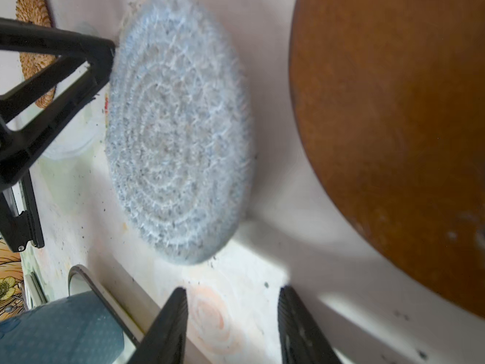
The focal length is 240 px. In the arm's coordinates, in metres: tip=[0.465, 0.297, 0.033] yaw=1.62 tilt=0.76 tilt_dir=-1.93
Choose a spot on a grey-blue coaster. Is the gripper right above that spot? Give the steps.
Grey-blue coaster: at (177, 126)
Where the gripper would land: (253, 280)
Error right in the picture ≈ -0.025 m
Error up in the picture ≈ 0.061 m
Picture right, in the arm's axes = (cos(yaw), sin(yaw)) = (cos(1.62), sin(1.62)) = (-0.049, 0.999)
Picture up, in the arm's axes = (-sin(yaw), cos(yaw)) = (-0.999, -0.049)
Move = error right × picture right + error up × picture up = -0.025 × (-0.049, 0.999) + 0.061 × (-0.999, -0.049) = (-0.060, -0.028) m
Target = tip + move = (0.465, 0.297) + (-0.060, -0.028) = (0.405, 0.269) m
Distance to move = √((-0.060)² + (-0.028)²) = 0.066 m
Lined up (within 0.02 m)? 0.066 ≥ 0.02, so no
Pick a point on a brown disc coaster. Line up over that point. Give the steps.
Brown disc coaster: at (439, 118)
Where the gripper would land: (253, 280)
Error right in the picture ≈ 0.054 m
Error up in the picture ≈ 0.065 m
Picture right, in the arm's axes = (cos(yaw), sin(yaw)) = (cos(1.62), sin(1.62)) = (-0.049, 0.999)
Picture up, in the arm's axes = (-sin(yaw), cos(yaw)) = (-0.999, -0.049)
Move = error right × picture right + error up × picture up = 0.054 × (-0.049, 0.999) + 0.065 × (-0.999, -0.049) = (-0.068, 0.051) m
Target = tip + move = (0.465, 0.297) + (-0.068, 0.051) = (0.397, 0.348) m
Distance to move = √((-0.068)² + 0.051²) = 0.085 m
Lined up before moving (within 0.02 m)? 0.085 ≥ 0.02, so no
